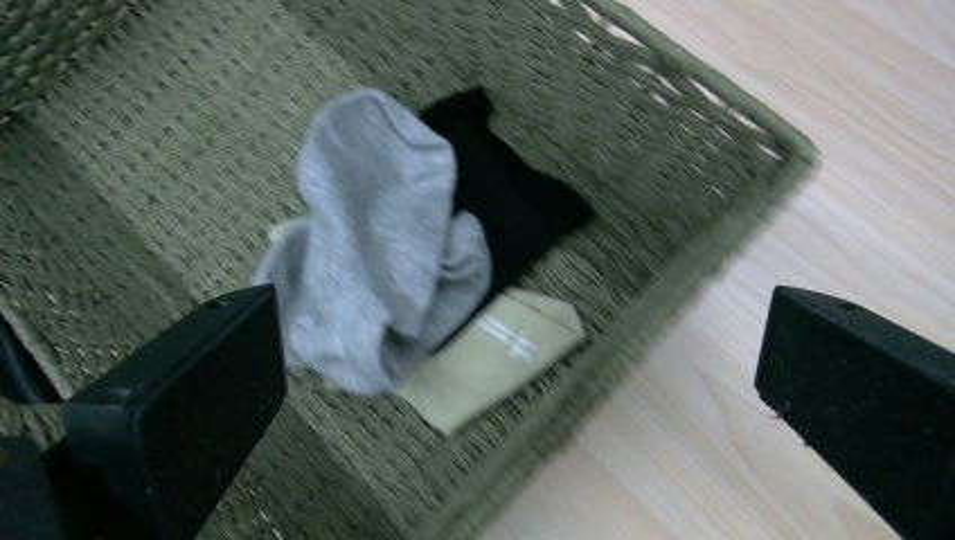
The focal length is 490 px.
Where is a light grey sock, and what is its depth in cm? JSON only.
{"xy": [377, 264], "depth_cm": 20.6}
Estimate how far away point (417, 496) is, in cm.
25.4
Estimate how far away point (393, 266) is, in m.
0.213
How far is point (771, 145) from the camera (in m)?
0.155
